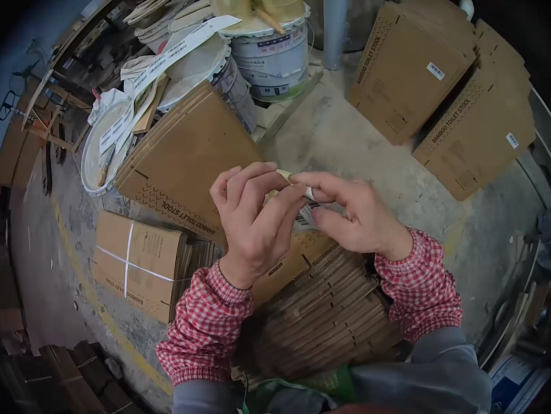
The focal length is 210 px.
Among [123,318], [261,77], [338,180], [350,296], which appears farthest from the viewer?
[123,318]

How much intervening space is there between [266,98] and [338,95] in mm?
351

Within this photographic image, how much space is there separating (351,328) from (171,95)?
25.73 inches

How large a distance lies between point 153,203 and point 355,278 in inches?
19.77

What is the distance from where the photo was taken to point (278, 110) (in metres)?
0.77

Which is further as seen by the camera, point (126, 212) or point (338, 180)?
point (126, 212)

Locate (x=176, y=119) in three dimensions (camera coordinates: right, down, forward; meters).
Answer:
(-0.222, -0.197, 0.409)

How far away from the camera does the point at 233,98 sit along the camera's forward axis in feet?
1.80

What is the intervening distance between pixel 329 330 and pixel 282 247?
214 mm

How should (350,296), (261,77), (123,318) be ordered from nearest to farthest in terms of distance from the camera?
(350,296)
(261,77)
(123,318)

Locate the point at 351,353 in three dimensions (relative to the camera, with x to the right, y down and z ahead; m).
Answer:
(0.136, 0.263, 0.297)

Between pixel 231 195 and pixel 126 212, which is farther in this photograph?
pixel 126 212

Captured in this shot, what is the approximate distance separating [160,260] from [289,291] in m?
0.48

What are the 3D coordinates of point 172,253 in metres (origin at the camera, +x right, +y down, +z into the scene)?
(-0.324, 0.145, 0.599)

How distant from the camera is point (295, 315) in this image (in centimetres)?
32.8

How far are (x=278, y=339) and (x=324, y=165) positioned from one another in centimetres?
65.5

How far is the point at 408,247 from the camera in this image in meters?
0.20

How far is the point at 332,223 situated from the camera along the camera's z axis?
7.48 inches

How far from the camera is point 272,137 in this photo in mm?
845

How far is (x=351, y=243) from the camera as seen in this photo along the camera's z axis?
0.19m

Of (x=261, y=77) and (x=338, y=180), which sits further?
(x=261, y=77)

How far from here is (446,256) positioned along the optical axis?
660 mm

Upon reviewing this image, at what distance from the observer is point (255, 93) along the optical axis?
2.440 feet
